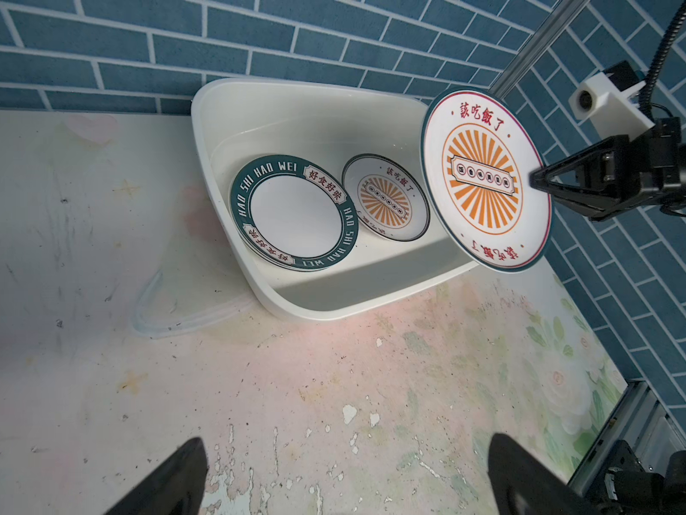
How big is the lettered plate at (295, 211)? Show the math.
Actual span ≈ 17.7 cm
Edge pixels: (238, 173), (347, 254)
Span in pixels = sqrt((347 - 238)^2 + (254 - 173)^2) = 136 px
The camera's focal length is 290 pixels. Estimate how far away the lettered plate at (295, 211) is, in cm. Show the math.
Depth = focal length * actual span / span in pixels = 290 * 17.7 / 136 = 37.7 cm
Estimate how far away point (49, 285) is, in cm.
28.2
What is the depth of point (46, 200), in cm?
31.1
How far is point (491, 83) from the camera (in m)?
0.715
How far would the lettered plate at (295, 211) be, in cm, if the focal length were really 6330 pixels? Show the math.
Depth = focal length * actual span / span in pixels = 6330 * 17.7 / 136 = 823.8 cm
